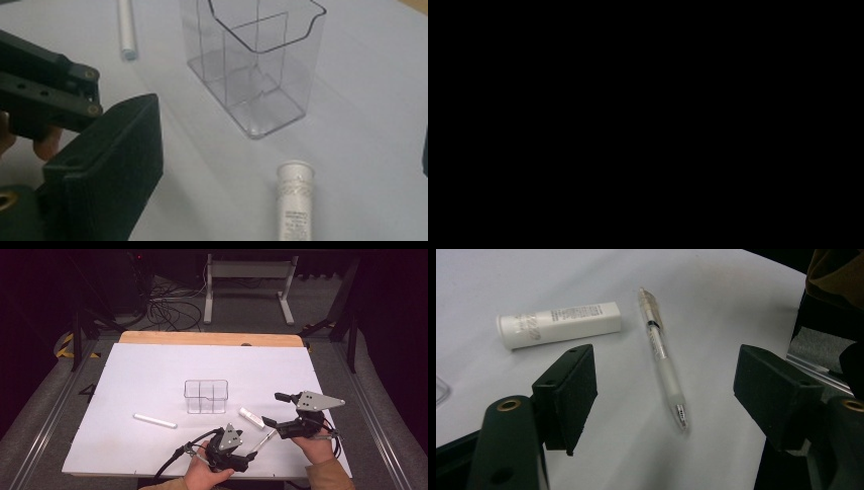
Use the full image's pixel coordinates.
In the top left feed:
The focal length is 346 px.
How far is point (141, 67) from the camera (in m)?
0.344
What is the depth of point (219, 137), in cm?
28.2
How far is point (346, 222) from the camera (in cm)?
23.0
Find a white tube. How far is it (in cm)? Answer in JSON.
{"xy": [290, 216], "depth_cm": 20.8}
